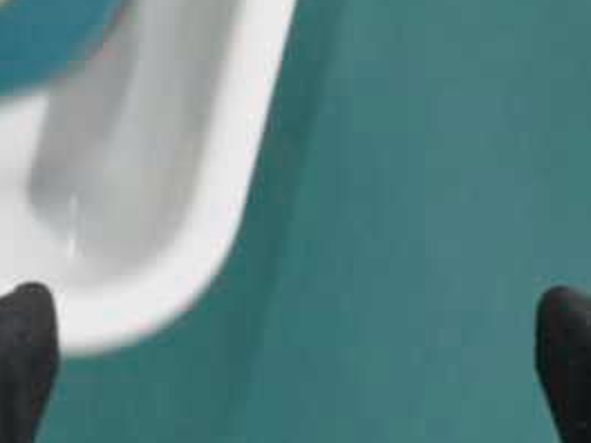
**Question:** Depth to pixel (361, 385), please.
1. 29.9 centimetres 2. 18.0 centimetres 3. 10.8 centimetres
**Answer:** 1

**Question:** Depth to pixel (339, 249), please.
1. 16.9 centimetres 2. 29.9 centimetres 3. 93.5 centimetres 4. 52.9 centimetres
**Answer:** 2

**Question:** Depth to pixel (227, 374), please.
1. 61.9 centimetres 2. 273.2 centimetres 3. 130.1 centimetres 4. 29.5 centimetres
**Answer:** 4

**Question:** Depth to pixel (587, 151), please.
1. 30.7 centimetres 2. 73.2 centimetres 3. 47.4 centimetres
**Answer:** 1

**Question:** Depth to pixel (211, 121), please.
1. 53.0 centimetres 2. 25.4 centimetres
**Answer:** 2

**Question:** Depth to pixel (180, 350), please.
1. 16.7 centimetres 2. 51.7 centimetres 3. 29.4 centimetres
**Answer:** 3

